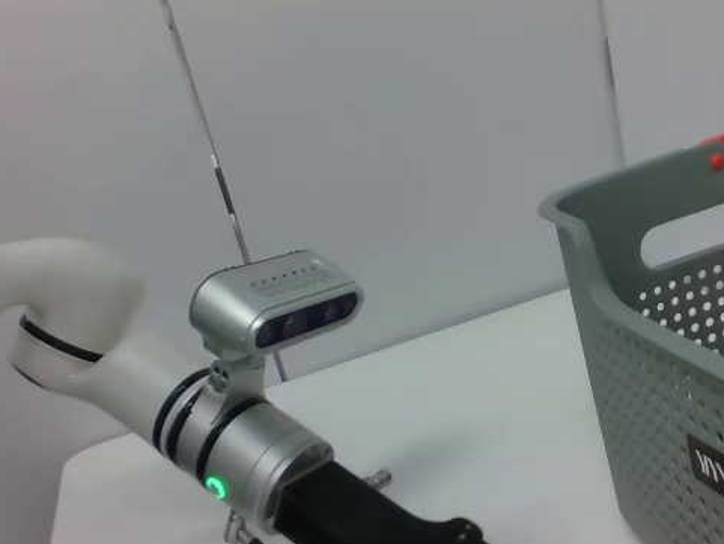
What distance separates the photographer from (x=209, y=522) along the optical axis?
0.681 metres

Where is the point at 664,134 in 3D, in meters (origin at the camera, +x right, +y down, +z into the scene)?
(0.286, -0.129, 0.863)

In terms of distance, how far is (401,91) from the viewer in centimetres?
85.7

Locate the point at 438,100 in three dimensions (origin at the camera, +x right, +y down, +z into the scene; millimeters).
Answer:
(73, -162, 865)

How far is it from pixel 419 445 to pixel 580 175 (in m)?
0.358

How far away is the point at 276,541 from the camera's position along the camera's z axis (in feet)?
2.054

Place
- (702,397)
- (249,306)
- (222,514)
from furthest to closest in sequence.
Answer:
(222,514)
(249,306)
(702,397)

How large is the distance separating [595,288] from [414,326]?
0.493 m

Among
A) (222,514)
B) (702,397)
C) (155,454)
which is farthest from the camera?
(155,454)

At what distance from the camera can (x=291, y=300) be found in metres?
0.501

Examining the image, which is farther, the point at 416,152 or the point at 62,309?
the point at 416,152

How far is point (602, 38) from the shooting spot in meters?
0.878

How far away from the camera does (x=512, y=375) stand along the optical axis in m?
0.774

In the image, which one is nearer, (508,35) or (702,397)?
(702,397)

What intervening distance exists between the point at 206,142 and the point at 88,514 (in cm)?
33.8

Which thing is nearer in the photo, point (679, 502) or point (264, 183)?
point (679, 502)

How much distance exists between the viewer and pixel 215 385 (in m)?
0.515

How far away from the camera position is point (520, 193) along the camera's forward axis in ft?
2.972

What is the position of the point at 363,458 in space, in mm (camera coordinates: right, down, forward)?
(1, 146, 708)

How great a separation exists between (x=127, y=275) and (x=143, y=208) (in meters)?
0.306

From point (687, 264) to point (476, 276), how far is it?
38.8 cm

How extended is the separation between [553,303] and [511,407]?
0.216m

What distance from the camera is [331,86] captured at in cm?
84.4
